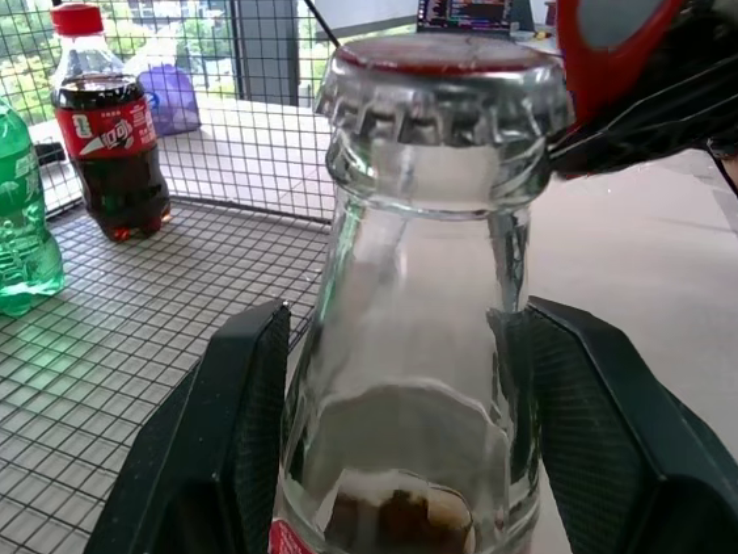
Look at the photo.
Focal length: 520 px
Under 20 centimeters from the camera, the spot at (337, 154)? Yes.
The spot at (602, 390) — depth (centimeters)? 6.8
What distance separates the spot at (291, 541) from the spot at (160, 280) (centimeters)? 27.6
